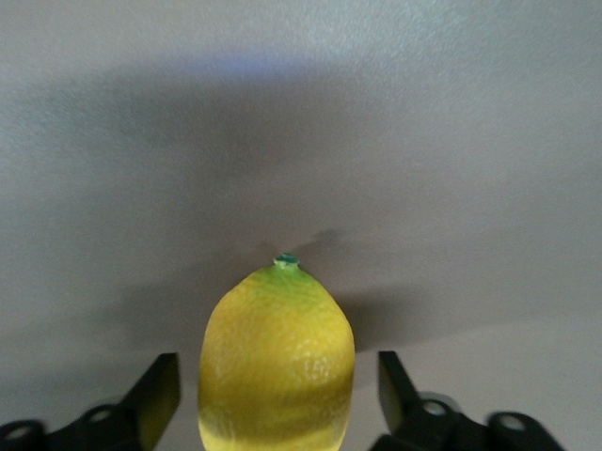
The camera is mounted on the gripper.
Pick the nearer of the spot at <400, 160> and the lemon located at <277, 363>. The lemon located at <277, 363>, I think.
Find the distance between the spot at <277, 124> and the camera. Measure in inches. The depth is 5.6 inches.
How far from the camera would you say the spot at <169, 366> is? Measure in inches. That's 5.5 inches.
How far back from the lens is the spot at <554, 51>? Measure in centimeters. I'd estimate 13.1 centimeters.
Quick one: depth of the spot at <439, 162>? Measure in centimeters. Estimated at 14.7 centimeters.
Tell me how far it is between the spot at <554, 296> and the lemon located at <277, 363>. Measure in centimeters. Somewhere around 13.9 centimeters.
